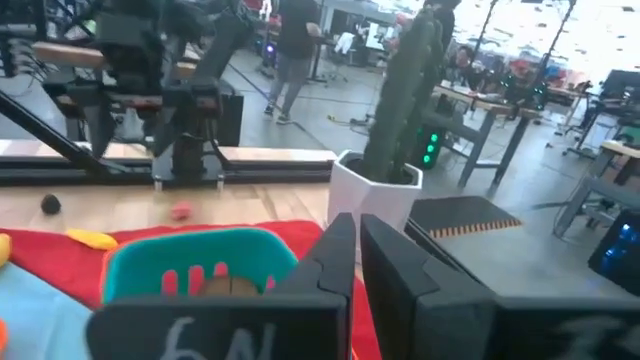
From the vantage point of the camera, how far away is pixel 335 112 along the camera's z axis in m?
4.591

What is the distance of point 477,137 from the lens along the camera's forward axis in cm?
358.0

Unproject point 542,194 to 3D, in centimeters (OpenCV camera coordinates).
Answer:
(268.4, 19.4, 387.9)

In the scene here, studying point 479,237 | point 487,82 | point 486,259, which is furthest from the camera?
point 487,82

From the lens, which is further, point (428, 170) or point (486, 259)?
point (428, 170)

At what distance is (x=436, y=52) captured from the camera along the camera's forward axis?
0.429 meters

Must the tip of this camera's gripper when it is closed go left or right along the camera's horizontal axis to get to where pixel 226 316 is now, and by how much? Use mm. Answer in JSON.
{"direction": "left", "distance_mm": 20}

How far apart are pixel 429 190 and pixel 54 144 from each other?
321.7 cm

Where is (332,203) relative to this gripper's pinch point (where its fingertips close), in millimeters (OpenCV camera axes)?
(9, 21, 402)

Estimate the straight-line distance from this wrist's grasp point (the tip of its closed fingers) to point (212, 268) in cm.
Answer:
29.9

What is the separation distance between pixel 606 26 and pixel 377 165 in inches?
225.11

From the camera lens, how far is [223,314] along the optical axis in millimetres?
34

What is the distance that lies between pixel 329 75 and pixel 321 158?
4380 mm

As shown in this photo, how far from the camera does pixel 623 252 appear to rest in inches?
103.43

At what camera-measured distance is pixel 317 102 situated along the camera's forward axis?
15.632 feet

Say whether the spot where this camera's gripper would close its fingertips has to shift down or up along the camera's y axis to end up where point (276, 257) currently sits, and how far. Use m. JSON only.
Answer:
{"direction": "down", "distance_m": 0.067}

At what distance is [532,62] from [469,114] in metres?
0.923

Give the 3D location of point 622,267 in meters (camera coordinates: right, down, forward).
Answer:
(2.461, 0.725, 2.616)

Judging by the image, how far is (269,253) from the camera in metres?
0.358

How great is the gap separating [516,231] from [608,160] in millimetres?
1140

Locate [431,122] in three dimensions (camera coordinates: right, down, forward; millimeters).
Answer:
(1298, -651, 3772)

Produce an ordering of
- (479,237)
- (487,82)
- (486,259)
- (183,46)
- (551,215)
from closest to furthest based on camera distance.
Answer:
(183,46) < (486,259) < (479,237) < (551,215) < (487,82)

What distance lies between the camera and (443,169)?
4010 millimetres

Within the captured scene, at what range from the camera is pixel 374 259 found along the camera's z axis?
83mm

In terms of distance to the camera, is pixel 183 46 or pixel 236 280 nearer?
pixel 236 280

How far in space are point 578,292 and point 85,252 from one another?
289.0 cm
